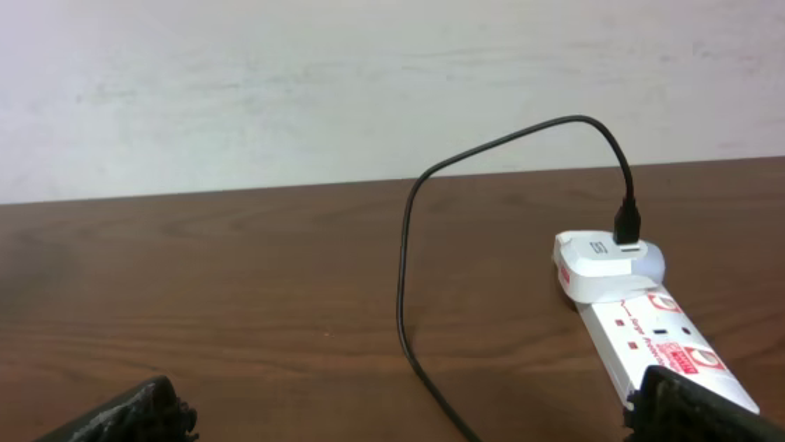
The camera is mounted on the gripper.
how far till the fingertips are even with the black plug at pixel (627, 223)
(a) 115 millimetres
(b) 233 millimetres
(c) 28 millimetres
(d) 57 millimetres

(b) 233 millimetres

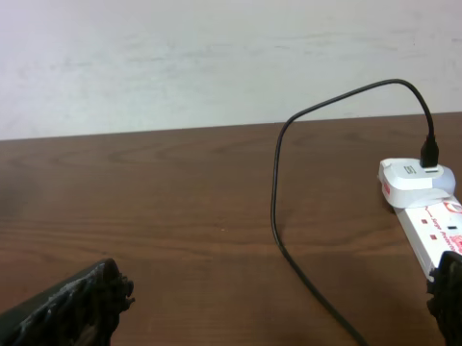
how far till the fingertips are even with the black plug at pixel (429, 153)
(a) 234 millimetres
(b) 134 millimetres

(a) 234 millimetres

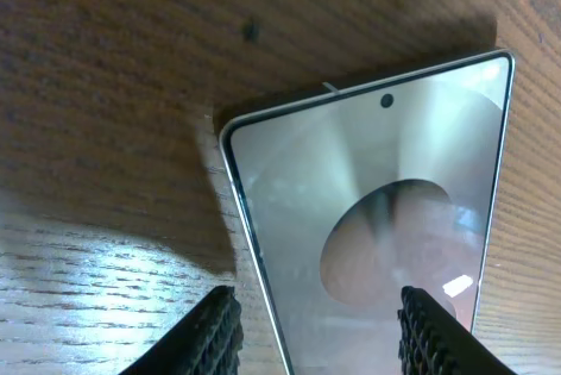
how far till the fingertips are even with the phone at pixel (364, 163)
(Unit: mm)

17 millimetres.

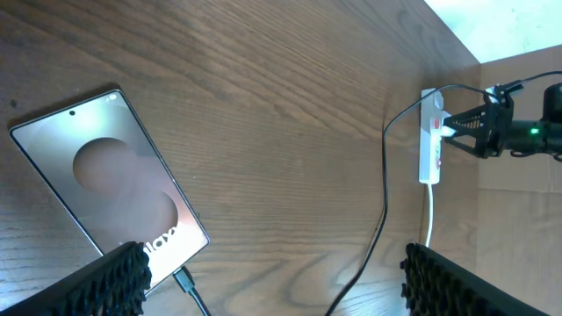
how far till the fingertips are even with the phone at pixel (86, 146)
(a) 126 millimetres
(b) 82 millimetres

(a) 126 millimetres

